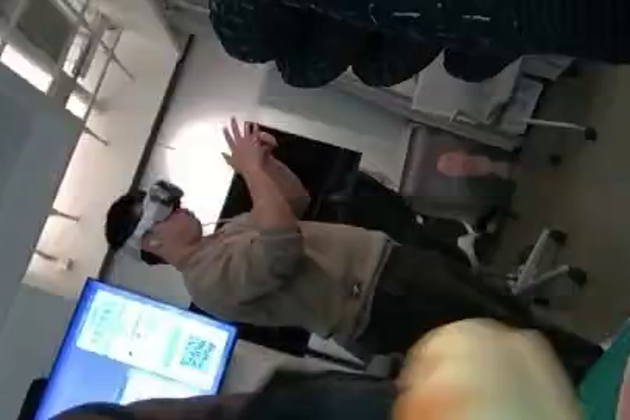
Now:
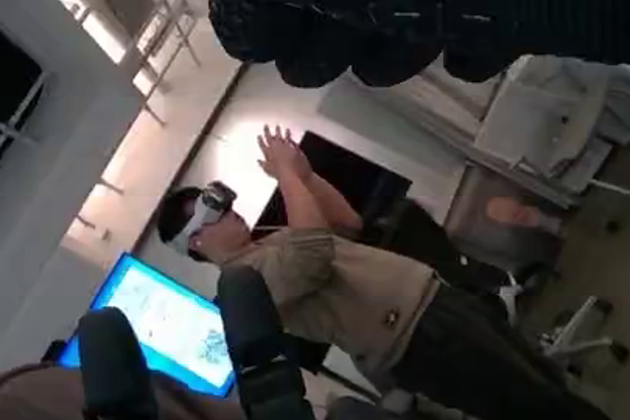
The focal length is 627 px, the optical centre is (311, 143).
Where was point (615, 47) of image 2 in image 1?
on the gripper
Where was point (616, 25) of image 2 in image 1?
on the gripper
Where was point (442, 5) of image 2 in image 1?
on the gripper
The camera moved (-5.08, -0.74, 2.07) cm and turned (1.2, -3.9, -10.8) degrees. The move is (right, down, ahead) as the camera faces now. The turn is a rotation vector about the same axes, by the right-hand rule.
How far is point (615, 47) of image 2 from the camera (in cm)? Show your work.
Match in image 1: it moves with the camera, so can't triangulate
Depth by eye ≈ 6.9 cm
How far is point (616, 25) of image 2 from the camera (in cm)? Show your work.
Match in image 1: it moves with the camera, so can't triangulate
Depth by eye ≈ 6.7 cm
